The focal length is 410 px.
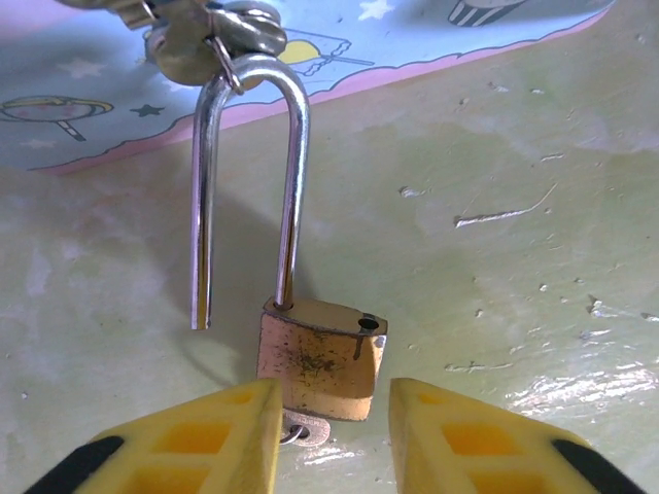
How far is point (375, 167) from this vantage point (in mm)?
107

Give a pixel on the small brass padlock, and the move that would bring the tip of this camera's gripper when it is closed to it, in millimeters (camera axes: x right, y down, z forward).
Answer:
(319, 360), offset (-3, -3, -1)

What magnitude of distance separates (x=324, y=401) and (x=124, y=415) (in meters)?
0.069

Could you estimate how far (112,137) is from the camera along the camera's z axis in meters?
0.103

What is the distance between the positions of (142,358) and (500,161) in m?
0.115

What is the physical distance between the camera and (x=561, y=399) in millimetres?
100

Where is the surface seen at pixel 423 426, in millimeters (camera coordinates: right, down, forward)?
(16, 30, 68)

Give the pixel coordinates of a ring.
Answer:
(223, 58)

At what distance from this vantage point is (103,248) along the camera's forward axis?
0.401ft

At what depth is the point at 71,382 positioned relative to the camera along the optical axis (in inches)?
4.95

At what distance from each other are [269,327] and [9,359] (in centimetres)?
9.7

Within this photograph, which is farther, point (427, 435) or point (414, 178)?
point (414, 178)

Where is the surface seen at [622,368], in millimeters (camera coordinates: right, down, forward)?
(71, 30, 97)

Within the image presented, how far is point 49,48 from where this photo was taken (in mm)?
62

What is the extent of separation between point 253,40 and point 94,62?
0.028m

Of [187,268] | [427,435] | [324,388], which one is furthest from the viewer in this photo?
[187,268]

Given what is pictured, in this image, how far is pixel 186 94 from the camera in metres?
0.086

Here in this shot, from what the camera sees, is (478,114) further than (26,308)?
No

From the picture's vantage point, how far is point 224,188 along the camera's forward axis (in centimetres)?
11.5
